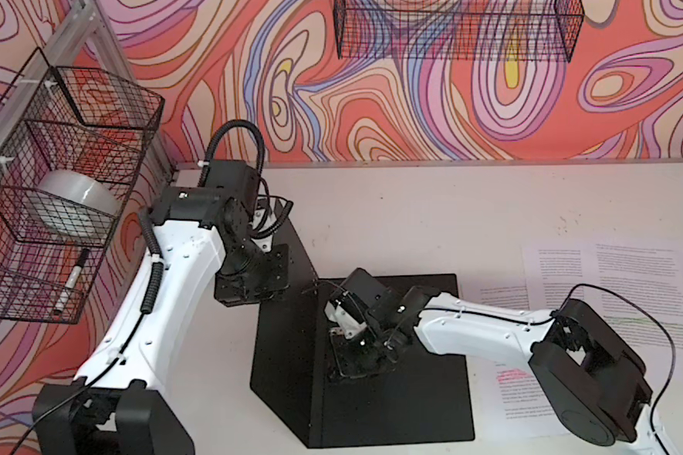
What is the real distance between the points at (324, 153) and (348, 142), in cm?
6.5
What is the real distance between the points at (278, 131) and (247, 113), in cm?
7.4
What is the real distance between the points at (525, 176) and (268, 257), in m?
0.669
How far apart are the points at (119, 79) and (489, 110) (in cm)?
69.2
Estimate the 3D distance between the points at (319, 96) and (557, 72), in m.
0.480
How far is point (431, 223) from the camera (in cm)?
114.7
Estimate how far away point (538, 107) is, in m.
1.180
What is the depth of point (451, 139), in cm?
124.6
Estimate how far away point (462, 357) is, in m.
0.692
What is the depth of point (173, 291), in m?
0.502
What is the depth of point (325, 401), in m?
0.901
